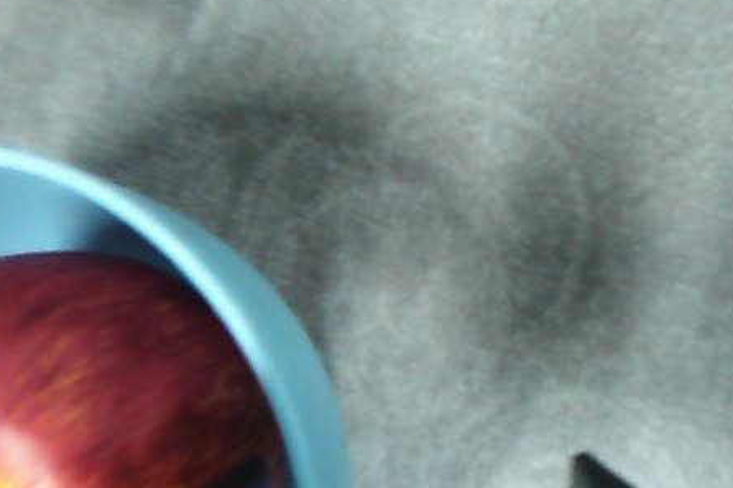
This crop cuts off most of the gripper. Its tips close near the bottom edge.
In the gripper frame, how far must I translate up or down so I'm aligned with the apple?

2.3 cm up

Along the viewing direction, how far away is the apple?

10.3 cm

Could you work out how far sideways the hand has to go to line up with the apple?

4.9 cm left

